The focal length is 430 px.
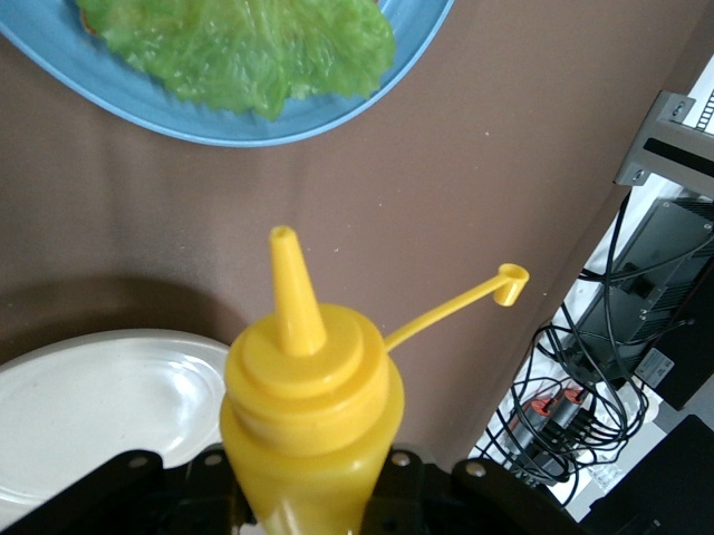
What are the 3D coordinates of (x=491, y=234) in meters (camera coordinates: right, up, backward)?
(0.111, 0.029, -0.364)

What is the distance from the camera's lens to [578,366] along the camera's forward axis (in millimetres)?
533

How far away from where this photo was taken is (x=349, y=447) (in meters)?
0.097

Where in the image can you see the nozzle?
(292, 279)

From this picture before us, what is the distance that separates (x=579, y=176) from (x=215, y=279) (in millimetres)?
314

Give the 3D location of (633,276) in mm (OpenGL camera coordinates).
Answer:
(307, -8, -481)

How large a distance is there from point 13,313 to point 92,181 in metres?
0.082

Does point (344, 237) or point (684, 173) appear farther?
point (684, 173)

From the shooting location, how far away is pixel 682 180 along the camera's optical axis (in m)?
0.354

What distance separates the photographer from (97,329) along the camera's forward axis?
0.241 m

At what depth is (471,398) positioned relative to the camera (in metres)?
0.535

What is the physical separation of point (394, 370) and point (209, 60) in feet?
0.449

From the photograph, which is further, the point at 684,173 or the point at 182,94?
the point at 684,173

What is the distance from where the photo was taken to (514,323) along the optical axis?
0.475m

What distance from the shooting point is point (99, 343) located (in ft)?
0.732

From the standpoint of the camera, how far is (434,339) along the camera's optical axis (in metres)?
0.414

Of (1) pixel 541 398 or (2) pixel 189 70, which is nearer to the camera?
(2) pixel 189 70

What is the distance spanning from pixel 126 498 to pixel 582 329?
53.9 cm
